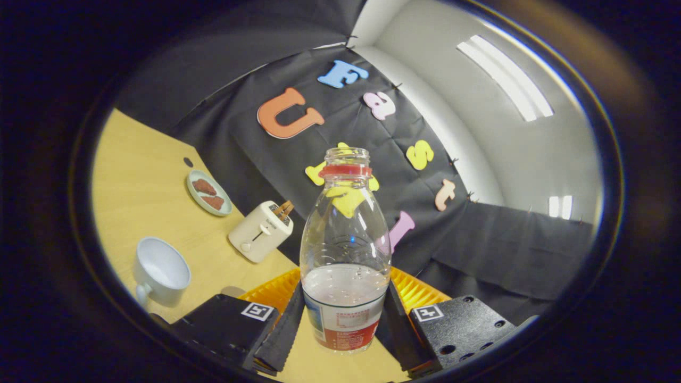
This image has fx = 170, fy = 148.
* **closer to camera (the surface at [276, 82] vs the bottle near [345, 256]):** the bottle near [345, 256]
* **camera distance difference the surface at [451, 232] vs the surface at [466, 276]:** 38.8 centimeters
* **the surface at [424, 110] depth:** 119.4 centimeters
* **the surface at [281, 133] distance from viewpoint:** 77.0 centimeters
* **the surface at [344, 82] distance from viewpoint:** 88.9 centimeters
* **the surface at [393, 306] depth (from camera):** 8.6 centimeters
